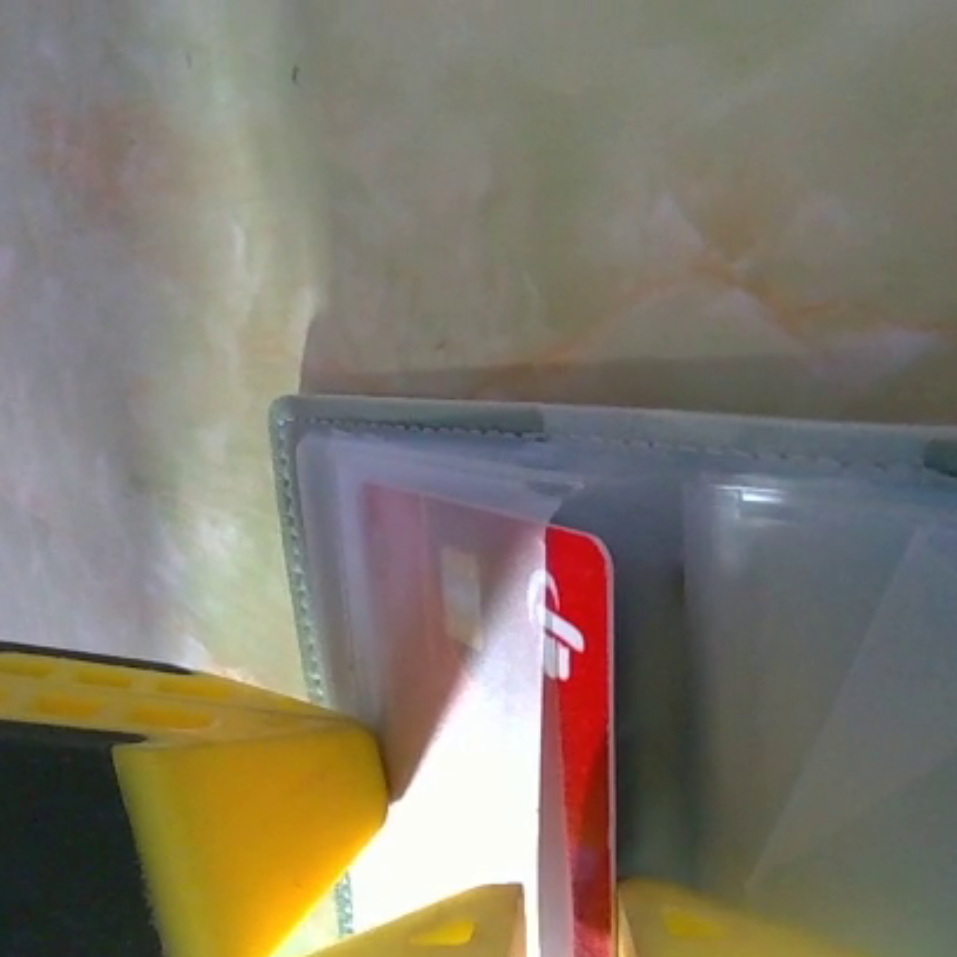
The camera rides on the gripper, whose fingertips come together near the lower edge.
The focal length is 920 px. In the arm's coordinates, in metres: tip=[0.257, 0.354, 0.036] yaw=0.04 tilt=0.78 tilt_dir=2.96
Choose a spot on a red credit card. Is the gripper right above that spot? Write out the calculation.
Red credit card: pixel (584, 671)
Where the gripper would land: (600, 902)
Error right in the image ≈ -0.002 m
Error up in the image ≈ 0.026 m
Image right, in the arm's axes = (cos(yaw), sin(yaw)) = (cos(0.04), sin(0.04)) = (0.999, 0.040)
Image up, in the arm's axes = (-sin(yaw), cos(yaw)) = (-0.040, 0.999)
Move = error right * image right + error up * image up = -0.002 * (0.999, 0.040) + 0.026 * (-0.040, 0.999) = (-0.003, 0.026) m
New position = tip + move = (0.257, 0.354) + (-0.003, 0.026) = (0.254, 0.380) m
Length of the move = sqrt((-0.003)^2 + 0.026^2) = 0.026 m
Lined up (within 0.02 m)? 0.026 >= 0.02, so no
